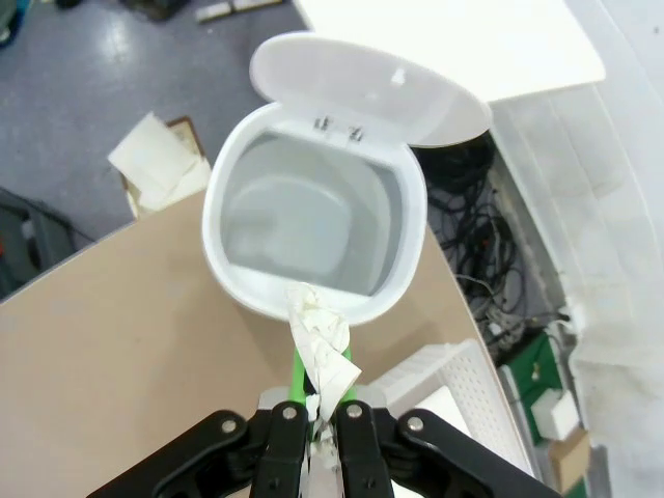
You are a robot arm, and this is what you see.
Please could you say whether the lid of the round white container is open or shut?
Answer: It is open
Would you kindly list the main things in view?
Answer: I can see a white bin with a lid, a crumpled white tissue or paper held by a gripper, a white basket, a table and some dark cables.
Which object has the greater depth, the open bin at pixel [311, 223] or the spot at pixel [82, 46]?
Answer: the spot at pixel [82, 46]
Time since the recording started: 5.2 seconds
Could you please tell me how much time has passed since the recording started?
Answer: 5.2 seconds have passed since the recording started.
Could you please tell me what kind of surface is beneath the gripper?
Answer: A tan tabletop
